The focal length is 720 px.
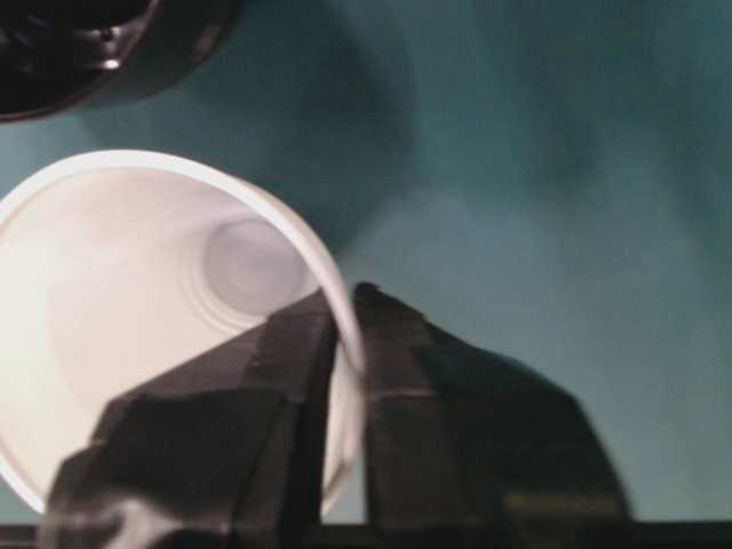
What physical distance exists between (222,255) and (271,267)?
1.2 centimetres

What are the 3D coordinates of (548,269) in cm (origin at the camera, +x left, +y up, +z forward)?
(-4.5, 1.0, 19.1)

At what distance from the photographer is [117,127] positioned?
0.609 feet

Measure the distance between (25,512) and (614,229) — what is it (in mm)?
197

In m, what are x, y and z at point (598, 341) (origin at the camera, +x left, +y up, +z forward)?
(-0.060, -0.009, 0.197)

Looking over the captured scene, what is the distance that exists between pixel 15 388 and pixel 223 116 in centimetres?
8.5

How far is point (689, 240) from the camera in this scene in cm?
18.7

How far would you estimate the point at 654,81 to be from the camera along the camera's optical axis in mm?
175

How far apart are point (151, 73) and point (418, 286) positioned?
8.7 cm

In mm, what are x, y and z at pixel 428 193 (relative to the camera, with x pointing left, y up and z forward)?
(-12, 30, 187)

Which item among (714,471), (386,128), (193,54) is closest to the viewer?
(193,54)

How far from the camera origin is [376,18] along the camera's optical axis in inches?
6.86

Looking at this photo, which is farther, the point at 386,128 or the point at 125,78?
the point at 386,128

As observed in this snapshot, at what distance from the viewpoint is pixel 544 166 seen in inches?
7.21

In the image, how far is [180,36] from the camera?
0.455 ft

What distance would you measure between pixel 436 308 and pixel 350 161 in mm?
46

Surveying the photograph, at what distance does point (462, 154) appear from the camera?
0.601ft

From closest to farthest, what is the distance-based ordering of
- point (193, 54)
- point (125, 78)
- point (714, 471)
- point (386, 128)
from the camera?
point (125, 78), point (193, 54), point (386, 128), point (714, 471)

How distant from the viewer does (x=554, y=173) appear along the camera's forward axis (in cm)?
18.4

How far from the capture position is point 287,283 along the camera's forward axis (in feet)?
0.574

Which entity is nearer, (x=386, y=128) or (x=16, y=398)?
(x=16, y=398)

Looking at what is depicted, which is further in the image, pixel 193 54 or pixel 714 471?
pixel 714 471
